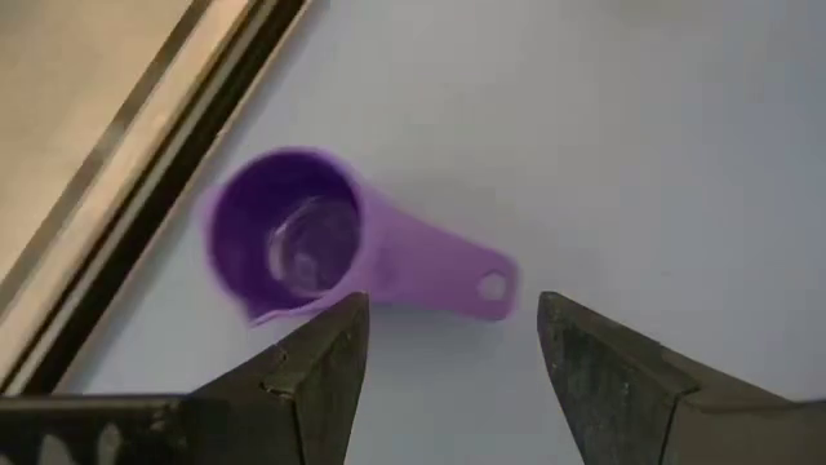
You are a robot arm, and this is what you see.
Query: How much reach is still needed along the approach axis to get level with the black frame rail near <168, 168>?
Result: 14.1 cm
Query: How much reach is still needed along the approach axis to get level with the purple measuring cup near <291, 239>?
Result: 10.0 cm
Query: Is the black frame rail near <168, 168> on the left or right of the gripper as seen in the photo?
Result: Left
